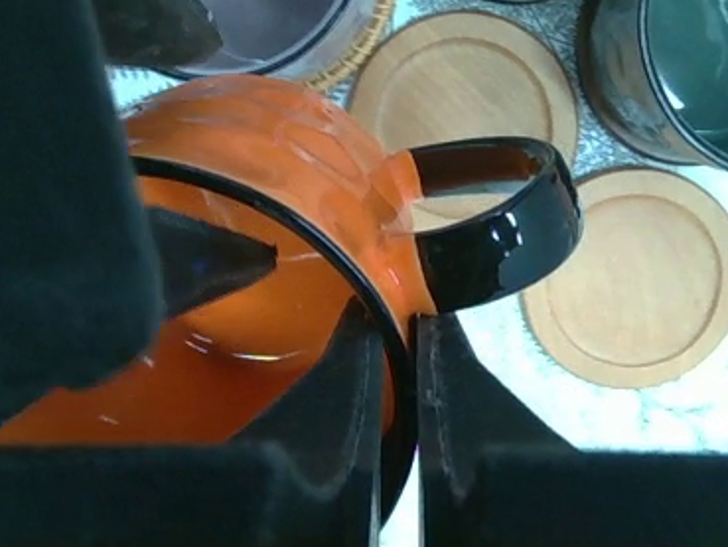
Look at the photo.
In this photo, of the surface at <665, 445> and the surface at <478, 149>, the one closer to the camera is the surface at <478, 149>.
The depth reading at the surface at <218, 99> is 0.137 m.
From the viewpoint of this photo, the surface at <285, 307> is 0.164 m away.
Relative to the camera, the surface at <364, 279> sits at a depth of 0.117 m.
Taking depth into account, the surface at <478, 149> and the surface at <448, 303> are 0.049 m apart.
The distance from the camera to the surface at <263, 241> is 0.142 m.
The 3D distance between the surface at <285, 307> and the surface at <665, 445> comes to 0.224 m.
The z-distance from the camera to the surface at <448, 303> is 0.127 m.
